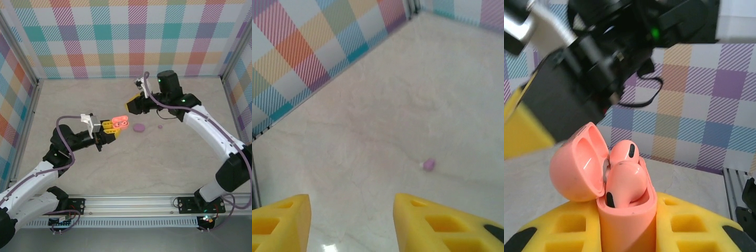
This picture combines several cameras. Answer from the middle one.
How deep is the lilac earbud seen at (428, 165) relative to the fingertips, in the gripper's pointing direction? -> 23.6 cm along the approach axis.
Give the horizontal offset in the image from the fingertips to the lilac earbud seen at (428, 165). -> Close to 14.3 cm to the right.
